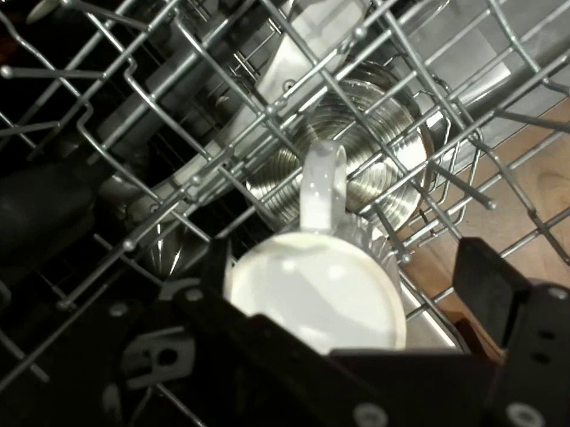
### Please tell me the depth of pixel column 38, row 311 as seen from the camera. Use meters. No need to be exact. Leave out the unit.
0.24

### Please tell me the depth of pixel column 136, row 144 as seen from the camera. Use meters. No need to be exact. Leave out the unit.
0.26

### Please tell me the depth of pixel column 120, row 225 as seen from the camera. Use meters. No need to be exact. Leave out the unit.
0.30

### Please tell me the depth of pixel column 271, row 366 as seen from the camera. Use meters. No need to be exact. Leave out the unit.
0.08

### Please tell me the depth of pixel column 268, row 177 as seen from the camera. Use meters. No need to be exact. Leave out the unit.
0.30

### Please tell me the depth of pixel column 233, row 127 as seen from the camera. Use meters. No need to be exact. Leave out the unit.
0.29

